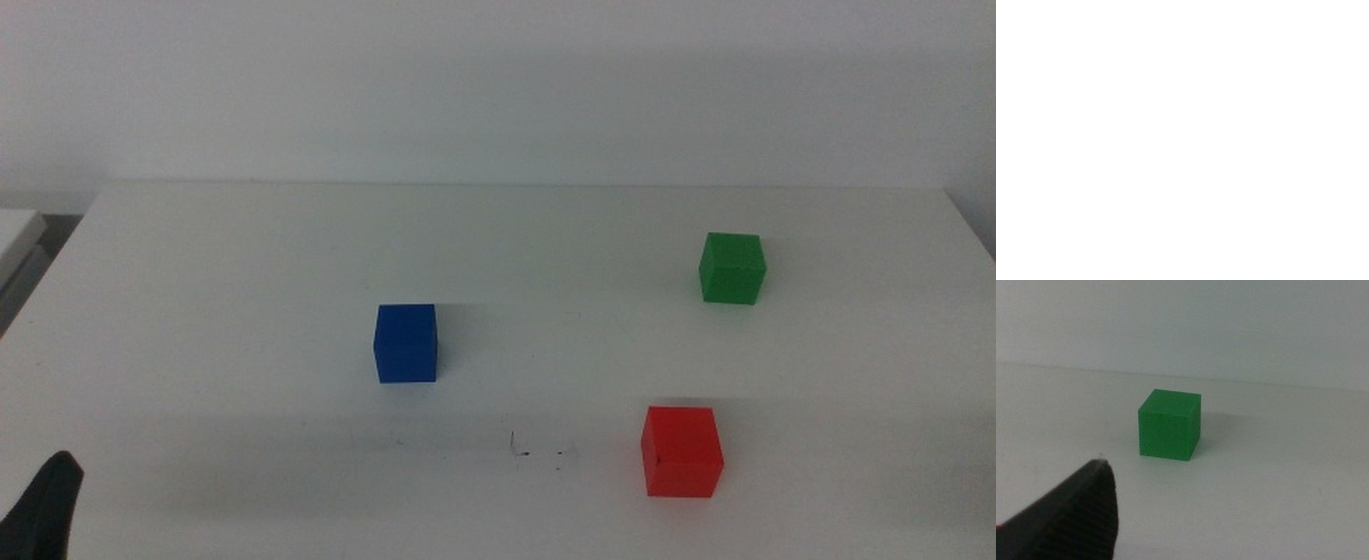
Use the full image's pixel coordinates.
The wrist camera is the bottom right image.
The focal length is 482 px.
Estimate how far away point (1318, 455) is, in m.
0.504
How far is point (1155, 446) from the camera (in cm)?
48.0
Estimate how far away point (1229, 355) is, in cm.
64.6
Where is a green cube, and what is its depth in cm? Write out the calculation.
Location: (1169, 423)
Edges: (1165, 458), (1173, 391)
Size in pixels = √((1173 − 1165)² + (458 − 391)²) = 67 px
Physical size ≈ 6.9 cm
Distance from the camera = focal length × physical size ÷ size in pixels = 482 × 6.9 ÷ 67 = 49.6 cm
